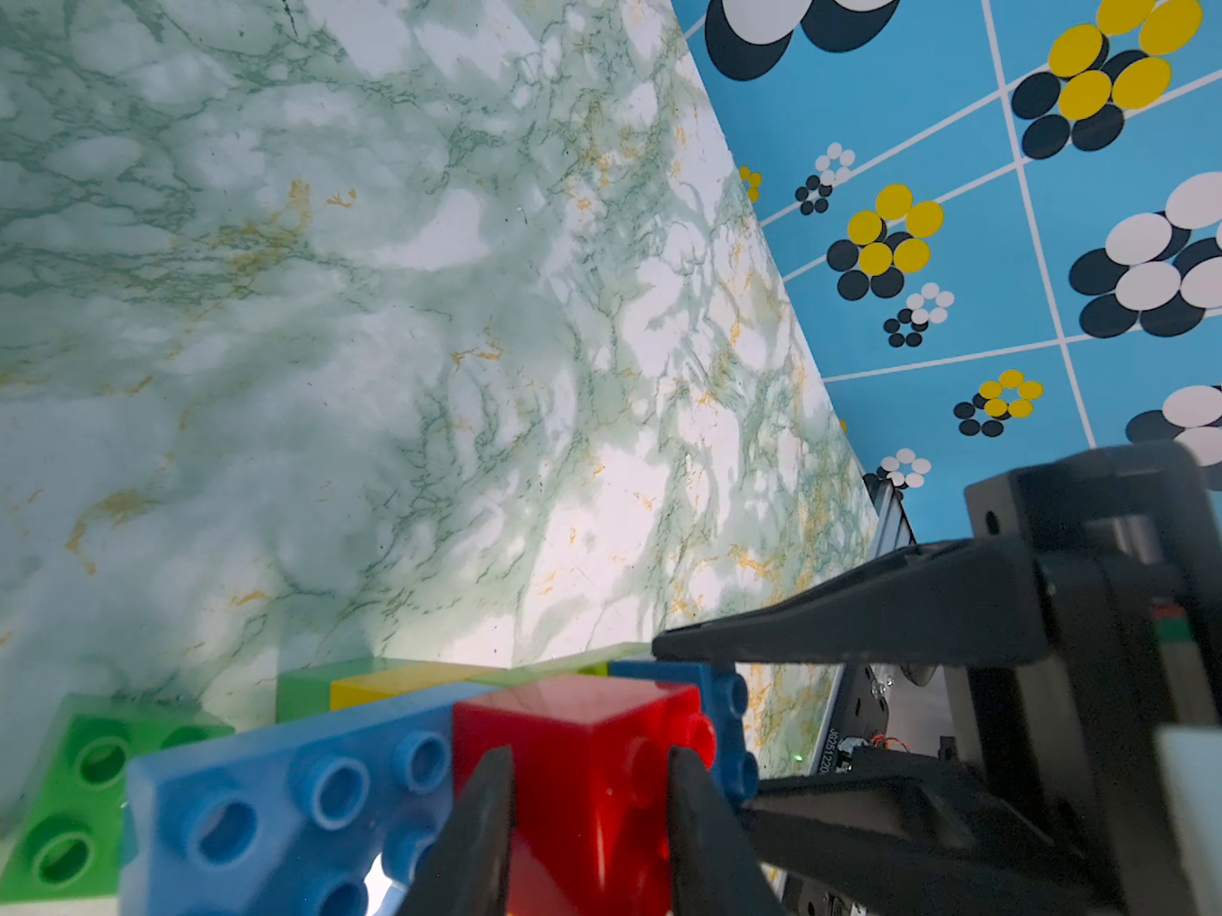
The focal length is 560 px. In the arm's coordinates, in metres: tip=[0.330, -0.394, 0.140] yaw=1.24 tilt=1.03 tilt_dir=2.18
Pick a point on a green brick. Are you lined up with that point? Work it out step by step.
Green brick: pixel (64, 845)
Going straight down, the gripper lands at: (576, 780)
Gap right in the picture ≈ -0.059 m
Gap up in the picture ≈ -0.015 m
Picture right, in the arm's axes = (cos(yaw), sin(yaw)) = (cos(1.24), sin(1.24)) = (0.325, 0.946)
Picture up, in the arm's axes = (-sin(yaw), cos(yaw)) = (-0.946, 0.325)
Move = gap right × picture right + gap up × picture up = -0.059 × (0.325, 0.946) + (-0.015) × (-0.946, 0.325) = (-0.005, -0.061) m
Target = tip + move = (0.330, -0.394) + (-0.005, -0.061) = (0.325, -0.455) m
Length of the move = √((-0.005)² + (-0.061)²) = 0.061 m
Lined up (within 0.02 m)? 0.061 ≥ 0.02, so no
